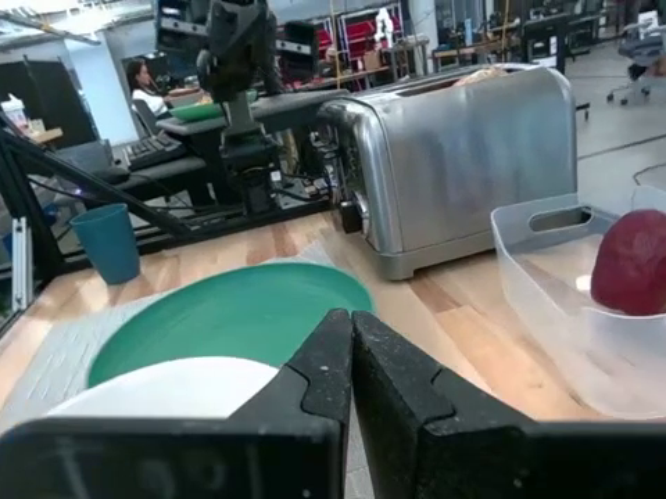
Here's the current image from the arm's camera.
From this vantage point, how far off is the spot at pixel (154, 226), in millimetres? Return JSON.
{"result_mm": 746}
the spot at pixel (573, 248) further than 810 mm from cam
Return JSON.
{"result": false}
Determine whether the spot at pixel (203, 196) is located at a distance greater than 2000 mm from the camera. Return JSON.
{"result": false}
